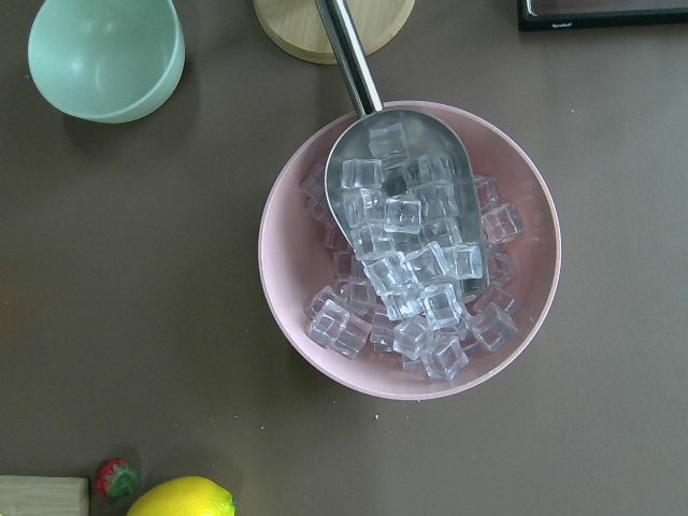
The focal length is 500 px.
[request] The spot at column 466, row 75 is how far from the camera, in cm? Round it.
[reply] about 43 centimetres
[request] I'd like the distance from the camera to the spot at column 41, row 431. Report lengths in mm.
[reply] about 445 millimetres
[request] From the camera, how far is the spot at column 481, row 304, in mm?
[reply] about 349 millimetres
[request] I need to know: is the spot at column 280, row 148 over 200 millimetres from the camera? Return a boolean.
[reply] true
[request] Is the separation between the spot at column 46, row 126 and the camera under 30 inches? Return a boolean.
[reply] true
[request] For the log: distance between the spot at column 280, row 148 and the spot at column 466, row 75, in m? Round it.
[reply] about 0.17 metres
